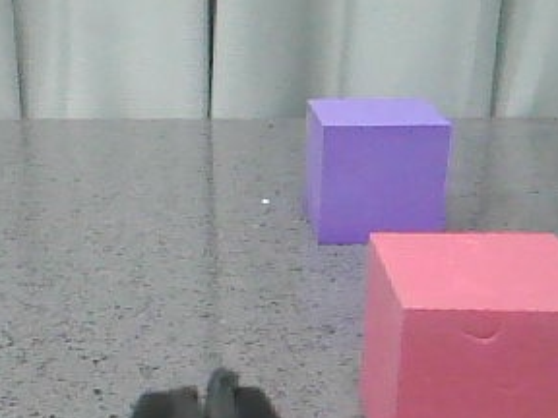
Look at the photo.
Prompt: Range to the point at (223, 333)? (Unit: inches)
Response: 14.5 in.

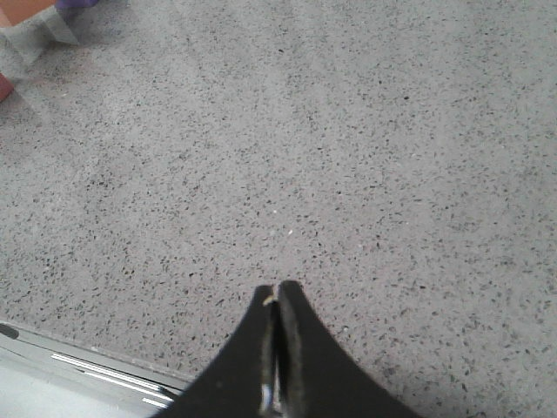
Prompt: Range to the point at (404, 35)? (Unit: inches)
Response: 13.8 in.

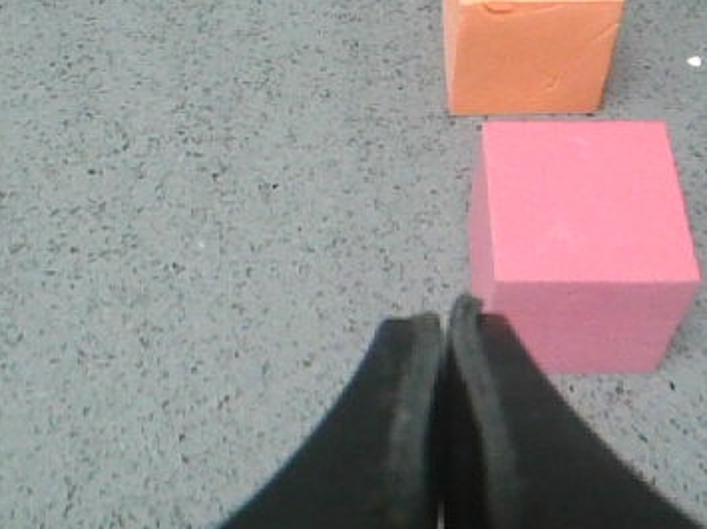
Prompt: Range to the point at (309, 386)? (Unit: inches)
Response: 12.7 in.

